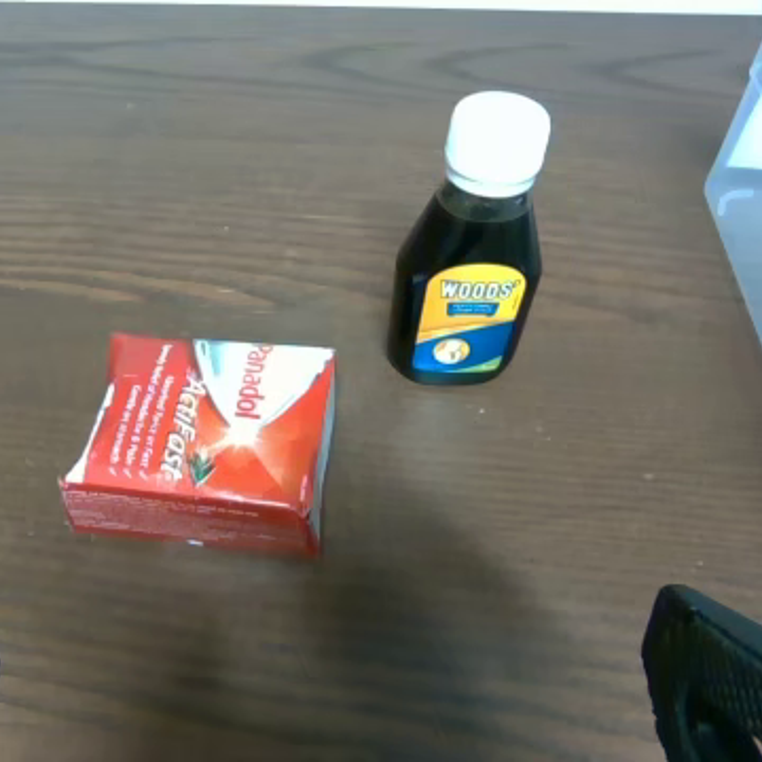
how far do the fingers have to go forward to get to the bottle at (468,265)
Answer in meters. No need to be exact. 0.16 meters.
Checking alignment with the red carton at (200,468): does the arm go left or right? Left.
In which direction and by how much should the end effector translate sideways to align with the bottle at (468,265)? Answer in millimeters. 57 millimeters to the right.
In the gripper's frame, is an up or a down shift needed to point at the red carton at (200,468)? Down.
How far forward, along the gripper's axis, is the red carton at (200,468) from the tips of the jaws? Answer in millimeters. 114 millimeters.
